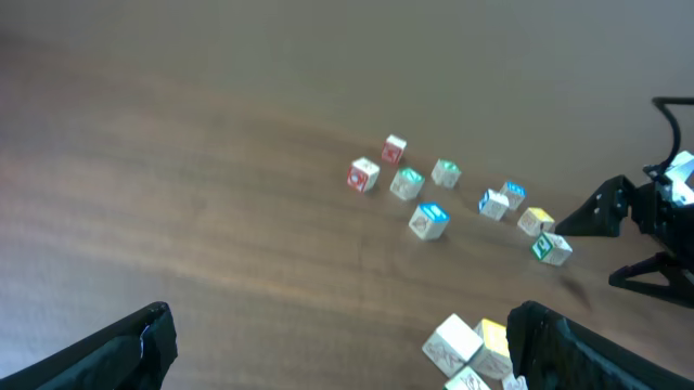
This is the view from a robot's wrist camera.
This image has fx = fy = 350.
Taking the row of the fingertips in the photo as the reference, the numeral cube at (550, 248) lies above it.
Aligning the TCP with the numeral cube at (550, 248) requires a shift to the right.
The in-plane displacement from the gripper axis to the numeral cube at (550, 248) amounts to 10.1 in to the right and 7.2 in down.
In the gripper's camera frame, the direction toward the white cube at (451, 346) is down.
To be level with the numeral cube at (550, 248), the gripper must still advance 11.9 in.
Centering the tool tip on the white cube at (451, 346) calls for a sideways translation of 3.1 in to the right.
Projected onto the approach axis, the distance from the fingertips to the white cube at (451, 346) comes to 4.6 in.
